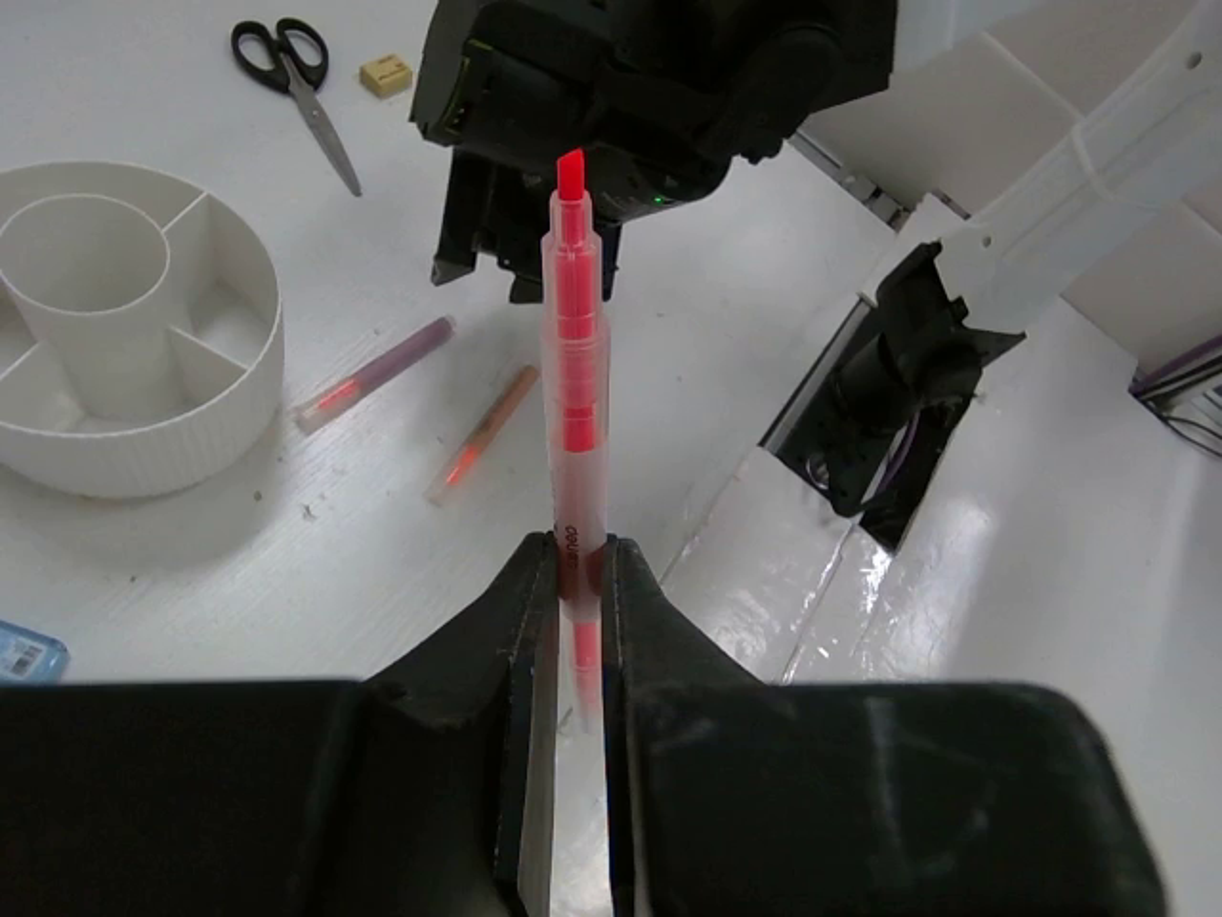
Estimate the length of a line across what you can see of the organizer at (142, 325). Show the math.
Physical span ≈ 15.7 cm
Opposite edges: (142, 169), (142, 495)
Span in the image = 495 - 169 = 326 px
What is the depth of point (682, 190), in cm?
30.3
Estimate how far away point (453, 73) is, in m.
0.252
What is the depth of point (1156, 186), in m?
0.358
